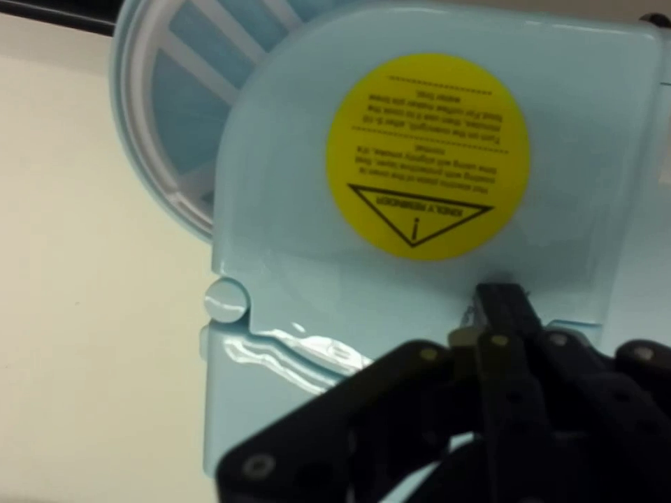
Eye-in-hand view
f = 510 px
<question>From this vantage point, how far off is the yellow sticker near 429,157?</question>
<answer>16.2 centimetres</answer>
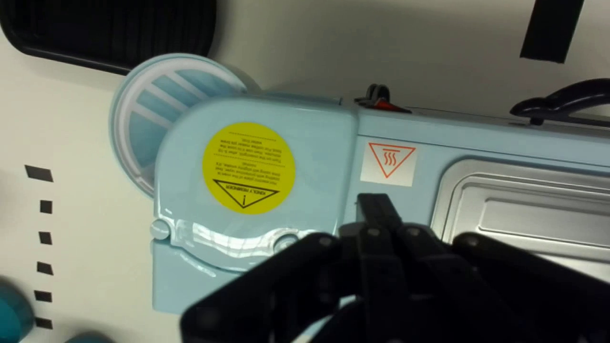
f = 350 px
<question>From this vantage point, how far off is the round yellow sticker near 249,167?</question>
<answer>23.9 centimetres</answer>
